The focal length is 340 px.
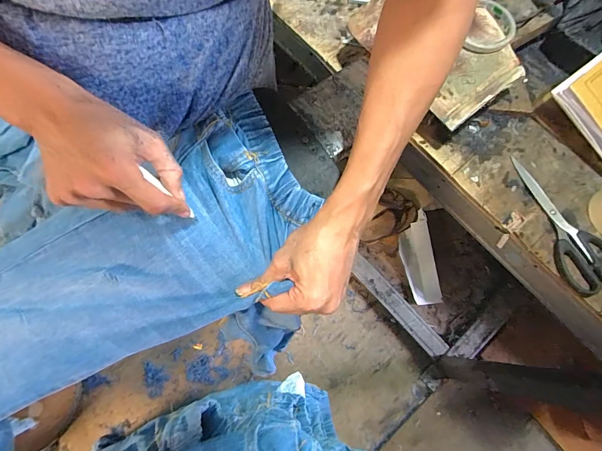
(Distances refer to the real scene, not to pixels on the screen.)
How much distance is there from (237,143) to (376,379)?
106.2cm

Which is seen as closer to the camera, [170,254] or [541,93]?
[170,254]

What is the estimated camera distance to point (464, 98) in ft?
1.377

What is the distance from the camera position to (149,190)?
0.973 ft

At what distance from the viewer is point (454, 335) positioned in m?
1.152

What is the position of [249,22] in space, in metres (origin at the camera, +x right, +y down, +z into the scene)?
(-0.050, -0.204, 0.344)

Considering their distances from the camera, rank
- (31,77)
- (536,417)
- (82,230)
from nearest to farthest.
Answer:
(31,77), (82,230), (536,417)

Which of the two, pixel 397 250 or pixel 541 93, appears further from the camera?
pixel 397 250

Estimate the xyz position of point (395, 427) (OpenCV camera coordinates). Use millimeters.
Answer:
(316, 672, 1106)

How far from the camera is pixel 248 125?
39.8 cm

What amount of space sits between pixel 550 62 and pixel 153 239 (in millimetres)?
603

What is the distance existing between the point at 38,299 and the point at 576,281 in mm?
600

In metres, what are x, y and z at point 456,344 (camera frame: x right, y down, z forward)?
(0.538, 0.410, 1.129)

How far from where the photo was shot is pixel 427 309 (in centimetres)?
117.8

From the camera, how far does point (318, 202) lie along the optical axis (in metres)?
0.369

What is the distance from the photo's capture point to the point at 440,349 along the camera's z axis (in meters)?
1.117

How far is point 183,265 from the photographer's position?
36.6 centimetres

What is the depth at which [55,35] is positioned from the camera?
0.929ft

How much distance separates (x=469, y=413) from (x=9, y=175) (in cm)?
181.9

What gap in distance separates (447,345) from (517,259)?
0.794m

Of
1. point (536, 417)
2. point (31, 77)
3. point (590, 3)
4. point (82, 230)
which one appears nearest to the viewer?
point (31, 77)

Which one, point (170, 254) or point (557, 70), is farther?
point (557, 70)

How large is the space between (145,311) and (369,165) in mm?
266
